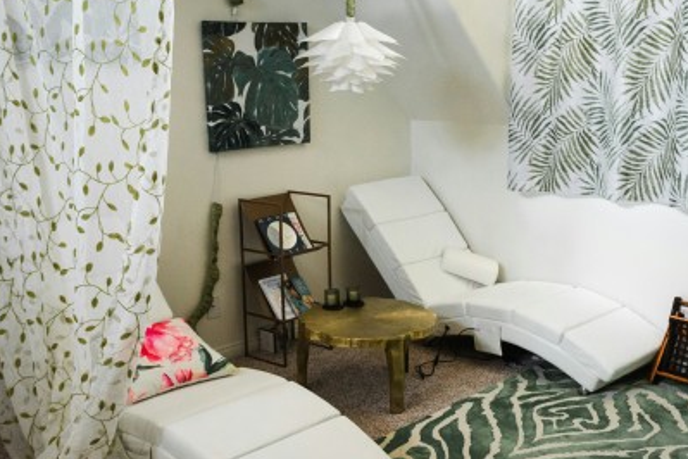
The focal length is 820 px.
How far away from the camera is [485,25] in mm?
4055

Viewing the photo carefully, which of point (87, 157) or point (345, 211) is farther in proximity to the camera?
point (345, 211)

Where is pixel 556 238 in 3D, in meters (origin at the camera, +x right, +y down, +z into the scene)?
(1.11, 0.05, 4.23)

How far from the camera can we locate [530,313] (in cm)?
375

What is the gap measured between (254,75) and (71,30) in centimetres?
178

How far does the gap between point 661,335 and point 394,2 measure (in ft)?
6.88

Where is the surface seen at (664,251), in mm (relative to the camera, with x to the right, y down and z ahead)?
(1521, 101, 3791)

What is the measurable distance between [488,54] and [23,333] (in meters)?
2.57

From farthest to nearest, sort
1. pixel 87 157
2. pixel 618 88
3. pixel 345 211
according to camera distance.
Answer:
1. pixel 345 211
2. pixel 618 88
3. pixel 87 157

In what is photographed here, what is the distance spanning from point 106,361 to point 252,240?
1.85 metres

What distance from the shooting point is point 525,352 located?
4.10m

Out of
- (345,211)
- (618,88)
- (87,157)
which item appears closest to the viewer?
(87,157)

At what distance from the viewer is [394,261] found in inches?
168

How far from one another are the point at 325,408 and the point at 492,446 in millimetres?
761

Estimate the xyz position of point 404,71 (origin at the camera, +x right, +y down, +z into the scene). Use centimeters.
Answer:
(34, -87, 455)

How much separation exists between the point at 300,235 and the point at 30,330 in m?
1.69

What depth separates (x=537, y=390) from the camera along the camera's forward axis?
3.66 meters

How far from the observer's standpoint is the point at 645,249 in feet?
12.7

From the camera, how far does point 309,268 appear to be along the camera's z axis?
4.60 m

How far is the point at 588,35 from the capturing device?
382 centimetres

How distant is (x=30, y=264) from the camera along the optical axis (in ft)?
8.79

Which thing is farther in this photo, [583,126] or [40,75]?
[583,126]

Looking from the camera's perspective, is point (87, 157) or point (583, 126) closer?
point (87, 157)
